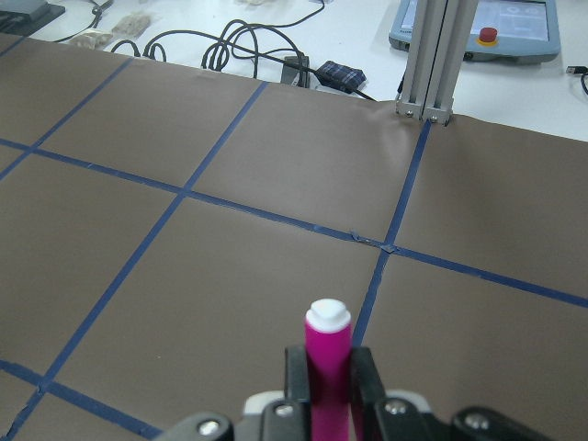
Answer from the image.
Quick one: depth of the spot at (131, 294)? Report lengths in inches. Digits only.
=> 16.6
How far is the spot at (563, 237) located from the spot at (414, 294)? Report lengths in inches. Digits only.
=> 6.9
Now determine: the spot at (121, 341) or the spot at (308, 149), which is farther from the camera?
=> spot at (308, 149)
How far apart are the spot at (308, 149) and the spot at (121, 341) in real space, point to point? Report lengths in inches. Digits only.
=> 12.0
Find the depth of the spot at (36, 283). Report lengths in inches. Digits only.
=> 17.1
